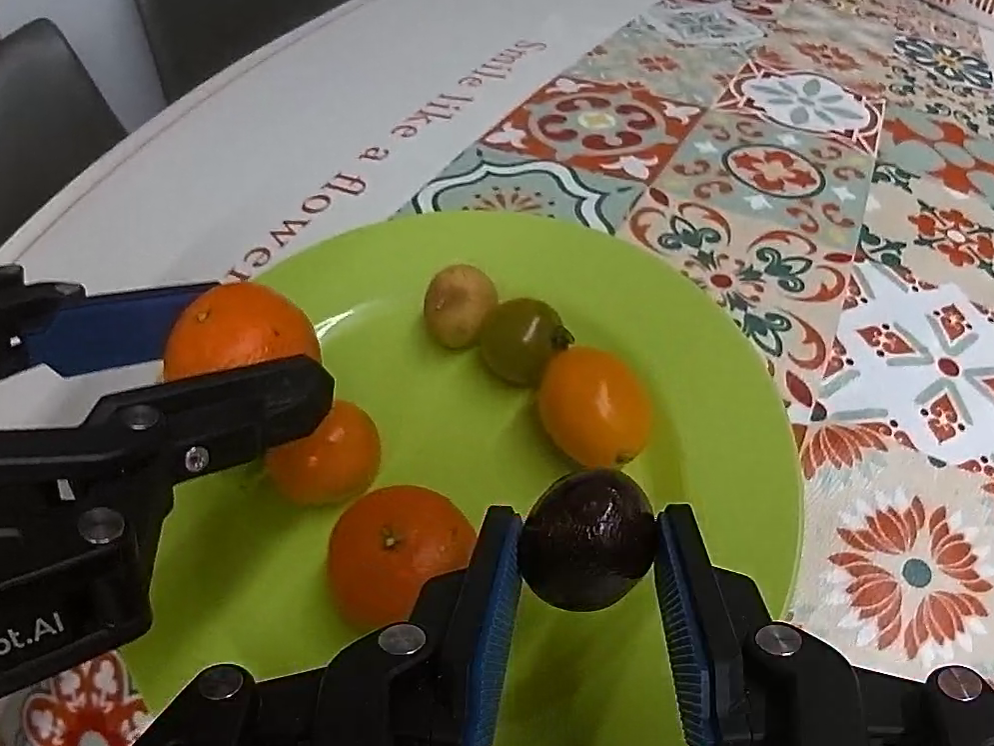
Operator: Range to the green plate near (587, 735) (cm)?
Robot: about 12.7 centimetres
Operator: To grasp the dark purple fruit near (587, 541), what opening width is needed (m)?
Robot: about 0.029 metres
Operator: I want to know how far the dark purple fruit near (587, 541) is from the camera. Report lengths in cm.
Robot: about 10.9 centimetres
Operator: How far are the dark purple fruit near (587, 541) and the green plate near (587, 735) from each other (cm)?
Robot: about 5.9 centimetres
